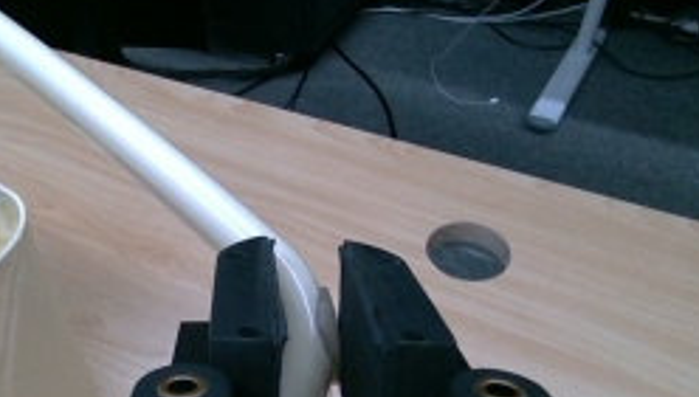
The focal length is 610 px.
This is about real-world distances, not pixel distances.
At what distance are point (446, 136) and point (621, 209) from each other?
3.663ft

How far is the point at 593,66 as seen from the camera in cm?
174.5

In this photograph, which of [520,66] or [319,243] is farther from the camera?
[520,66]

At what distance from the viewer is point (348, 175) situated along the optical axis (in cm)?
44.4

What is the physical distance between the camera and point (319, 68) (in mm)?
1750

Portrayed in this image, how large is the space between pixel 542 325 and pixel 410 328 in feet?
0.961

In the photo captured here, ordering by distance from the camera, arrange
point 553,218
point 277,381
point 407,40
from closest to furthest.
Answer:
point 277,381 < point 553,218 < point 407,40

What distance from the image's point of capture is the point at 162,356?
0.326 m

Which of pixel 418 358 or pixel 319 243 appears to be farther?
pixel 319 243

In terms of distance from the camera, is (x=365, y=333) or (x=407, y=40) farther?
(x=407, y=40)

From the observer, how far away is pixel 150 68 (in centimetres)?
163.5

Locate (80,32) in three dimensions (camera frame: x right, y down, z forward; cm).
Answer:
(-64.5, -40.1, 142.0)

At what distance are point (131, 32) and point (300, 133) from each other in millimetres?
1309

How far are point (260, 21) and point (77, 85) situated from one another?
5.138 ft

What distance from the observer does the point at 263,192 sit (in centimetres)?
43.0

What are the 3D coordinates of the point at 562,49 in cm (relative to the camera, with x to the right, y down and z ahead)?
(56.6, -40.1, 181.5)

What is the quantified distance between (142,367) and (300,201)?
159 mm

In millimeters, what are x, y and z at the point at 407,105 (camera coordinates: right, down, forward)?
(138, -233, 1622)

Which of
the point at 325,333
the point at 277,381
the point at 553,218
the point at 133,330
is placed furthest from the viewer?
the point at 553,218

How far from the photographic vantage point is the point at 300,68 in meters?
1.741

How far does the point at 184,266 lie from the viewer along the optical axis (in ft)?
1.237

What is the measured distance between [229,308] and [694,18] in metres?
2.084

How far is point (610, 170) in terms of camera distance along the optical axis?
1429mm
